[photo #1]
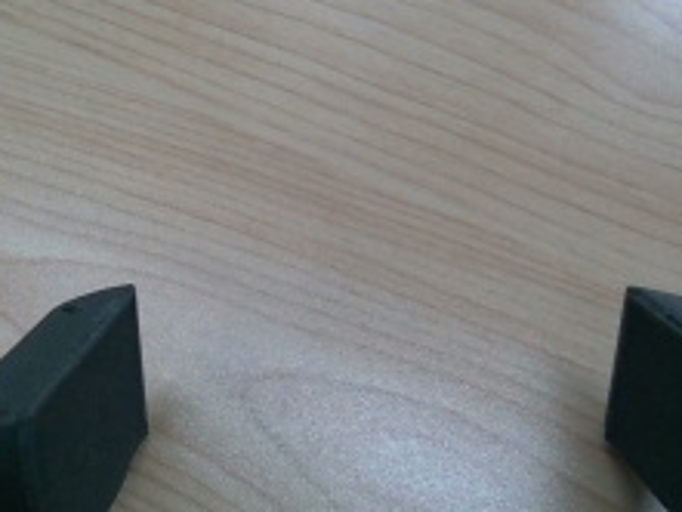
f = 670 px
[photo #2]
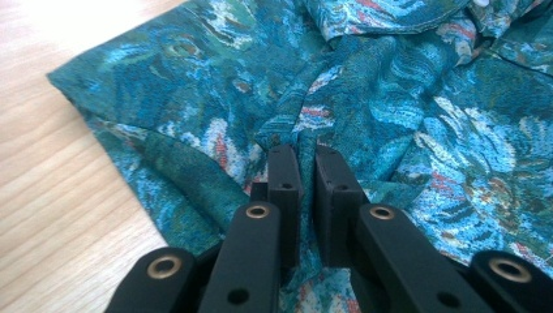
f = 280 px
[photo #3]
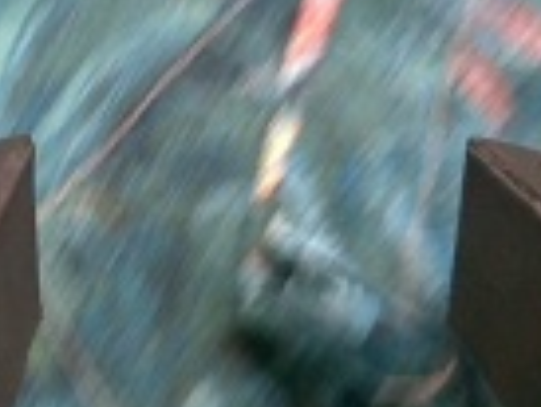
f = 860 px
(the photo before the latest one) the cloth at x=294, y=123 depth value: 112 mm
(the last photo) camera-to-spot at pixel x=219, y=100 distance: 134 mm
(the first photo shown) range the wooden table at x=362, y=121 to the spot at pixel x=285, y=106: 17 mm
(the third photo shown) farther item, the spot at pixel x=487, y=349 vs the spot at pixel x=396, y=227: the spot at pixel x=396, y=227
